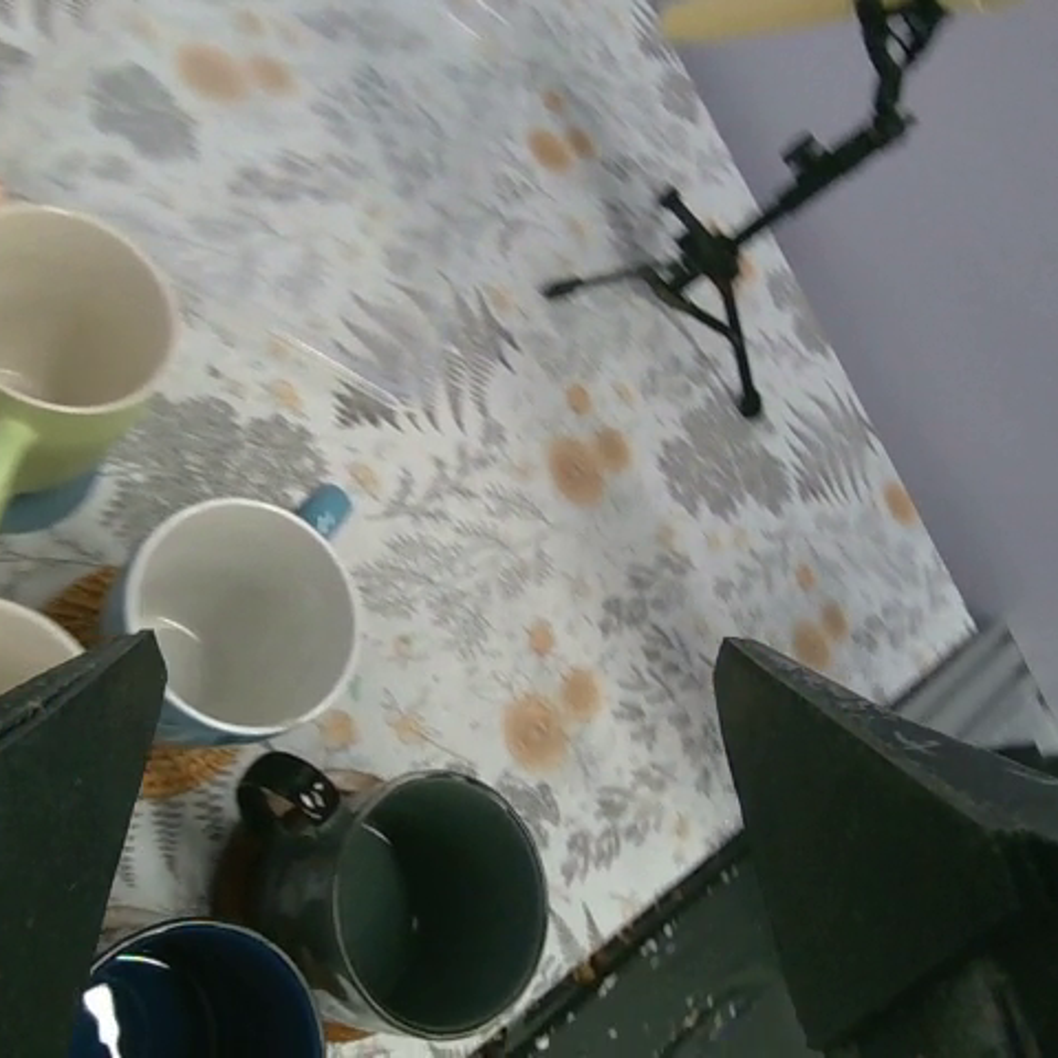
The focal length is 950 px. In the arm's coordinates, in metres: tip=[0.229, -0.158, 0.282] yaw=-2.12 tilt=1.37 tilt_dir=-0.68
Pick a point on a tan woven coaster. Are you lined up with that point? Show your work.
Tan woven coaster: at (179, 770)
Spot straight below the gripper: (52, 854)
Error right in the picture: about 0.043 m
Error up in the picture: about 0.036 m
Picture right, in the arm's axes = (cos(yaw), sin(yaw)) = (cos(-2.12), sin(-2.12)) = (-0.522, -0.853)
Picture up, in the arm's axes = (-sin(yaw), cos(yaw)) = (0.853, -0.522)
Move = error right * picture right + error up * picture up = 0.043 * (-0.522, -0.853) + 0.036 * (0.853, -0.522) = (0.008, -0.055) m
Target = tip + move = (0.229, -0.158) + (0.008, -0.055) = (0.237, -0.213) m
Distance to move = sqrt(0.008^2 + (-0.055)^2) = 0.056 m
Lined up (within 0.02 m)? 0.056 >= 0.02, so no
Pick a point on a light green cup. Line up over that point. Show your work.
Light green cup: at (49, 296)
Spot straight below the gripper: (52, 854)
Error right in the picture: about -0.052 m
Error up in the picture: about 0.196 m
Picture right, in the arm's axes = (cos(yaw), sin(yaw)) = (cos(-2.12), sin(-2.12)) = (-0.522, -0.853)
Picture up, in the arm's axes = (-sin(yaw), cos(yaw)) = (0.853, -0.522)
Move = error right * picture right + error up * picture up = -0.052 * (-0.522, -0.853) + 0.196 * (0.853, -0.522) = (0.194, -0.058) m
Target = tip + move = (0.229, -0.158) + (0.194, -0.058) = (0.423, -0.216) m
Distance to move = sqrt(0.194^2 + (-0.058)^2) = 0.202 m
Lined up before moving (within 0.02 m)? 0.202 >= 0.02, so no
